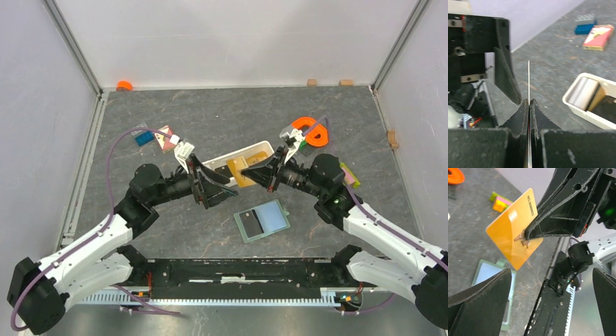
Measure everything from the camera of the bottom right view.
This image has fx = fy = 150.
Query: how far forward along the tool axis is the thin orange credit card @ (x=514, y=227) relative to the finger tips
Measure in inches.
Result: 1.1 inches.
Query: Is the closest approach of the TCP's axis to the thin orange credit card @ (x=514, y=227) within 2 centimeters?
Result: No.
